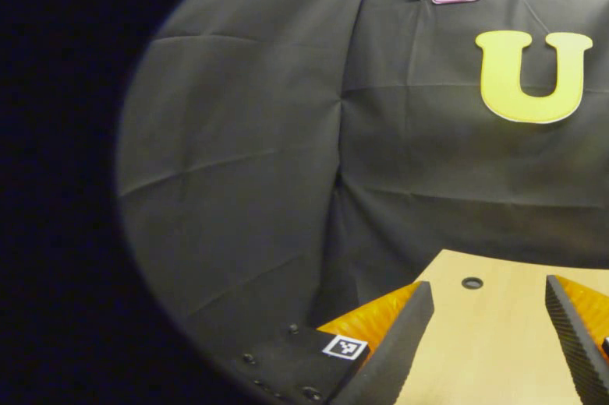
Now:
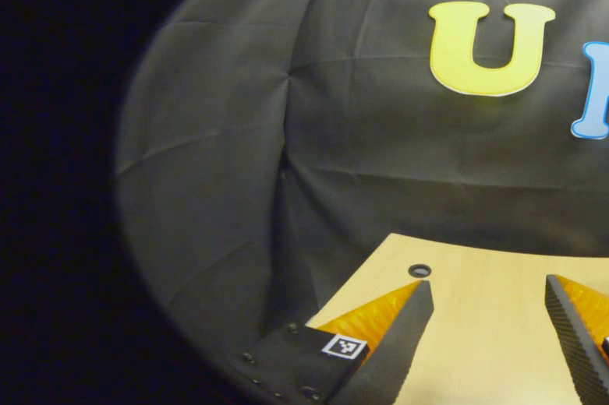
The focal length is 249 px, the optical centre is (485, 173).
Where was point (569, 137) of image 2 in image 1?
out of view
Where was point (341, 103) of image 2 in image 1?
[396, 127]
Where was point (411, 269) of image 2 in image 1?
[463, 282]
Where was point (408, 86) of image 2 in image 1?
[461, 112]
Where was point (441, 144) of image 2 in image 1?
[494, 167]
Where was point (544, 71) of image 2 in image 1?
[585, 97]
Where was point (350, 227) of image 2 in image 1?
[402, 244]
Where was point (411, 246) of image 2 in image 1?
[461, 261]
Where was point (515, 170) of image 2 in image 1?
[561, 191]
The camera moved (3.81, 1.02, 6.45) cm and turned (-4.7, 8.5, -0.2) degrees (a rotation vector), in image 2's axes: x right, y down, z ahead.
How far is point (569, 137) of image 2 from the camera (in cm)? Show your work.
In image 1: out of view, so can't triangulate
Depth by eye ≈ 68.6 cm
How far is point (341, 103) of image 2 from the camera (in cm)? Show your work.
In image 1: (396, 127)
Lens distortion: too large to triangulate
Depth by eye ≈ 66.4 cm
